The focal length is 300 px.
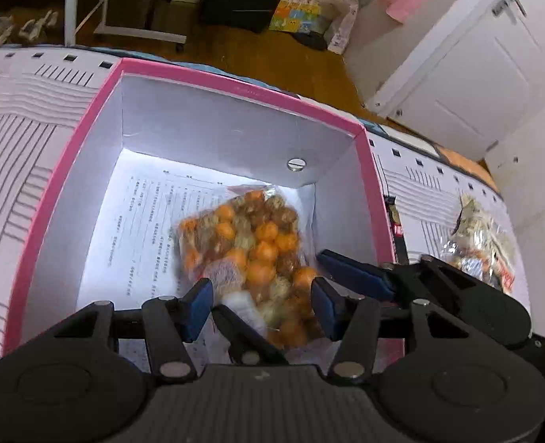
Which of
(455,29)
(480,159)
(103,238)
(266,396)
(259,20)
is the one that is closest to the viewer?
(266,396)

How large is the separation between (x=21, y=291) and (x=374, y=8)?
5.533 feet

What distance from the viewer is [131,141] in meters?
0.242

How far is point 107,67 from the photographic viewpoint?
0.287 metres

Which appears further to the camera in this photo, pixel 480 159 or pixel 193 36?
pixel 480 159

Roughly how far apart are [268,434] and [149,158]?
0.264m

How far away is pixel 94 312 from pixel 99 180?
15.6 cm

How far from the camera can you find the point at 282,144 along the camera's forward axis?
0.833 ft

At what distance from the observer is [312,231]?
0.937 ft

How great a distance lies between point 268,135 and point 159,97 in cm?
9.6

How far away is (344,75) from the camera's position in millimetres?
1380

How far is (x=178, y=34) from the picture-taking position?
3.059ft

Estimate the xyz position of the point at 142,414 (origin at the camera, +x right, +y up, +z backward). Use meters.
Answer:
(-0.025, -0.038, -0.044)

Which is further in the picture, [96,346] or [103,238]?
[103,238]

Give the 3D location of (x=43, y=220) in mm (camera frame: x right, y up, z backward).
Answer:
(-111, 0, -113)

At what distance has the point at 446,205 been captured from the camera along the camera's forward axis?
0.424 m

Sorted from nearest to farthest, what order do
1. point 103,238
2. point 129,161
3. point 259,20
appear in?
1. point 103,238
2. point 129,161
3. point 259,20

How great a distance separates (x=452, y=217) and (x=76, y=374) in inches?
19.73

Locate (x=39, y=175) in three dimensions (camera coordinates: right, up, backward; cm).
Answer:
(-20.5, 4.0, -19.9)

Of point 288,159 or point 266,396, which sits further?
point 288,159

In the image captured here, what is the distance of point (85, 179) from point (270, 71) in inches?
44.95

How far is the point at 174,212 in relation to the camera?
248 mm

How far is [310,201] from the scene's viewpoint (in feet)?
0.982
